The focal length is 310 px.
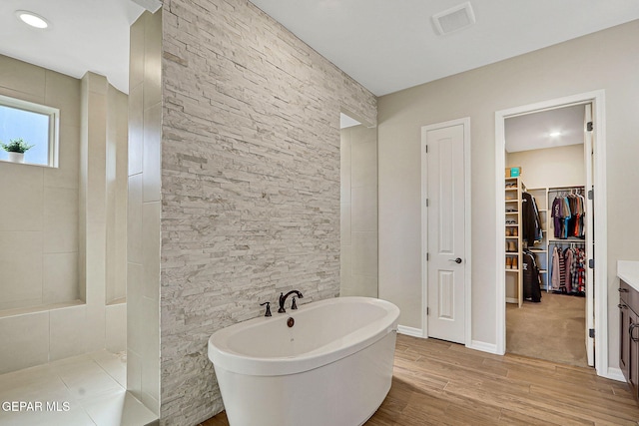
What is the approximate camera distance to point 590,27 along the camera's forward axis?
8.75ft

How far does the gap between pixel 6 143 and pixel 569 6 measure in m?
4.79

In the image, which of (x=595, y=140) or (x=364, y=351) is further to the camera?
(x=595, y=140)

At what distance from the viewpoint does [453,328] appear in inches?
135

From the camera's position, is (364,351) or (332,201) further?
(332,201)

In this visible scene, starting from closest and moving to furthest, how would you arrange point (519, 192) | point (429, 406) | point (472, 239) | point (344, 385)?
point (344, 385)
point (429, 406)
point (472, 239)
point (519, 192)

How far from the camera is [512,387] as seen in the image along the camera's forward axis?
2486mm

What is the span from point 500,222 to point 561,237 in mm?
4073

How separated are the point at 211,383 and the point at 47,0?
9.06ft

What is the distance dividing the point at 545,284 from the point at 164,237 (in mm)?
7182

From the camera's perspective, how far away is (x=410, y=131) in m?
3.80

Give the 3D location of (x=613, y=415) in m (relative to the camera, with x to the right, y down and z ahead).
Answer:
(1.96, 1.35, 2.10)

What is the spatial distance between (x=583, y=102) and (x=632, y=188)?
33.4 inches

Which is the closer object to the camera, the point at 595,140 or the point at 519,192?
the point at 595,140

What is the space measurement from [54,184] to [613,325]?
16.7ft

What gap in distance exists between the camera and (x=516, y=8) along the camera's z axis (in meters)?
2.45

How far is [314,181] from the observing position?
2.98 metres

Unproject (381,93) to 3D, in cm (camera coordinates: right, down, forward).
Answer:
(79, -151, 398)

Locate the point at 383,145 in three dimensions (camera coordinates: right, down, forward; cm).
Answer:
(82, -87, 402)

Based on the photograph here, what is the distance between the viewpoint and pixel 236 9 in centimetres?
229

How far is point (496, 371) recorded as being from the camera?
9.06ft

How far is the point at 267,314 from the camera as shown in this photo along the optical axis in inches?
92.4

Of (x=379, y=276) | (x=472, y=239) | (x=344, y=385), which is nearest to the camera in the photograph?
(x=344, y=385)
